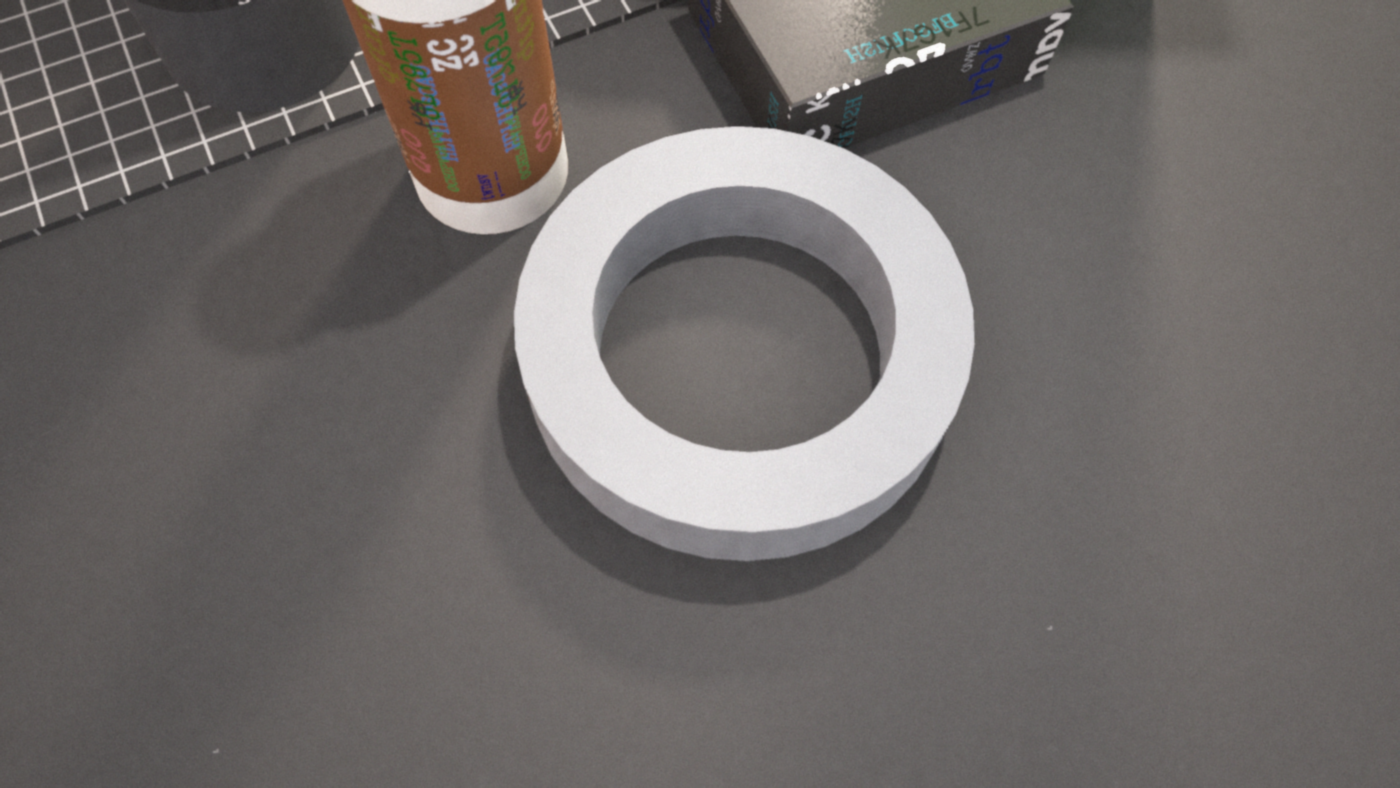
closer: pixel column 889, row 462 or pixel column 688, row 311 = Pixel column 889, row 462.
closer: pixel column 1013, row 4 or pixel column 581, row 472 = Pixel column 581, row 472.
pixel column 607, row 229 depth from viewpoint = 27.6 cm.
camera range to pixel column 1161, row 203 = 31.1 cm.
